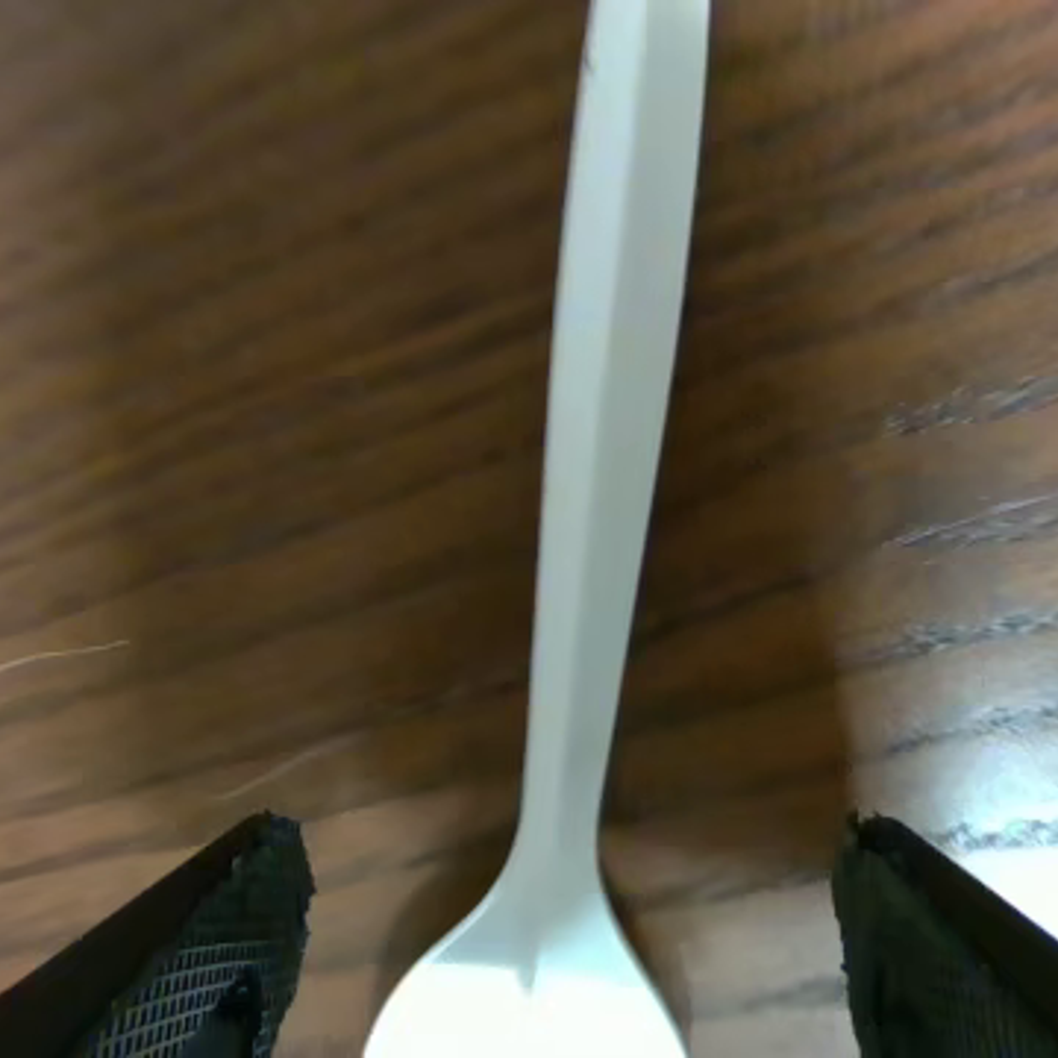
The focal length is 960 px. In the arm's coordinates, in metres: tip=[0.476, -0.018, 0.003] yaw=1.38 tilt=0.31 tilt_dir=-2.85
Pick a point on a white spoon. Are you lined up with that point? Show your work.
White spoon: pixel (530, 985)
Going straight down, the gripper lands at: (556, 846)
Gap right in the picture: about -0.003 m
Gap up in the picture: about -0.017 m
Picture right, in the arm's axes = (cos(yaw), sin(yaw)) = (cos(1.38), sin(1.38)) = (0.190, 0.982)
Picture up, in the arm's axes = (-sin(yaw), cos(yaw)) = (-0.982, 0.190)
Move = gap right * picture right + gap up * picture up = -0.003 * (0.190, 0.982) + (-0.017) * (-0.982, 0.190) = (0.016, -0.006) m
Target = tip + move = (0.476, -0.018) + (0.016, -0.006) = (0.492, -0.024) m
Distance to move = sqrt(0.016^2 + (-0.006)^2) = 0.017 m
Lined up (within 0.02 m)? 0.017 < 0.02, so yes
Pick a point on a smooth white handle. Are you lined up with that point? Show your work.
Smooth white handle: pixel (606, 386)
Going straight down, the gripper lands at: (556, 846)
Gap right in the picture: about 0.005 m
Gap up in the picture: about 0.047 m
Picture right, in the arm's axes = (cos(yaw), sin(yaw)) = (cos(1.38), sin(1.38)) = (0.190, 0.982)
Picture up, in the arm's axes = (-sin(yaw), cos(yaw)) = (-0.982, 0.190)
Move = gap right * picture right + gap up * picture up = 0.005 * (0.190, 0.982) + 0.047 * (-0.982, 0.190) = (-0.045, 0.014) m
Target = tip + move = (0.476, -0.018) + (-0.045, 0.014) = (0.431, -0.004) m
Distance to move = sqrt((-0.045)^2 + 0.014^2) = 0.047 m
Lined up (within 0.02 m)? 0.047 >= 0.02, so no
